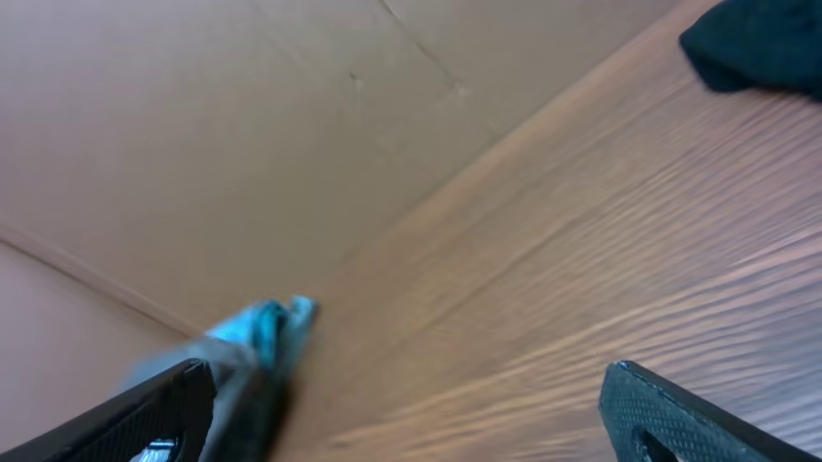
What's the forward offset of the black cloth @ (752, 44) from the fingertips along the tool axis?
0.25 m
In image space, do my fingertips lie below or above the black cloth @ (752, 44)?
below
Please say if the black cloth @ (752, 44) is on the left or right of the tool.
right
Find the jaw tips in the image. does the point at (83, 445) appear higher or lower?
lower
